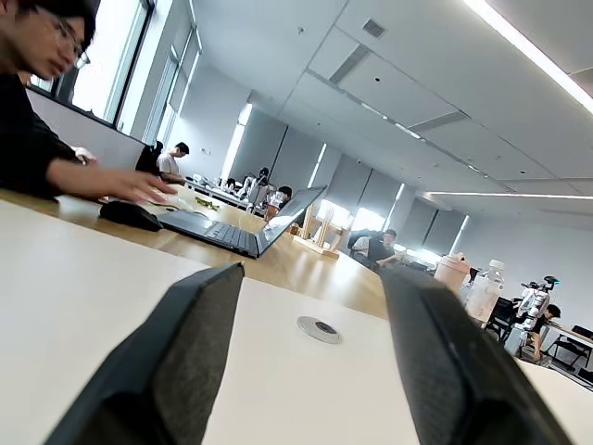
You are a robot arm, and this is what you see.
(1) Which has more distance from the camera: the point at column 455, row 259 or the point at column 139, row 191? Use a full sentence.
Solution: As for the point at column 139, row 191 and the point at column 455, row 259, the farther away is the point at column 455, row 259.
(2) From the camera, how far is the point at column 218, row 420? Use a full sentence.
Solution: The camera is separated from the point at column 218, row 420 by 14.3 centimeters.
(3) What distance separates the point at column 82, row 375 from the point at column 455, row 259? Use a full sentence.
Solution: The distance of the point at column 82, row 375 from the point at column 455, row 259 is about 84.2 centimeters.
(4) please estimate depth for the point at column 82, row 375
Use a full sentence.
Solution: Looking through the camera, the point at column 82, row 375 is about 13.5 centimeters away.
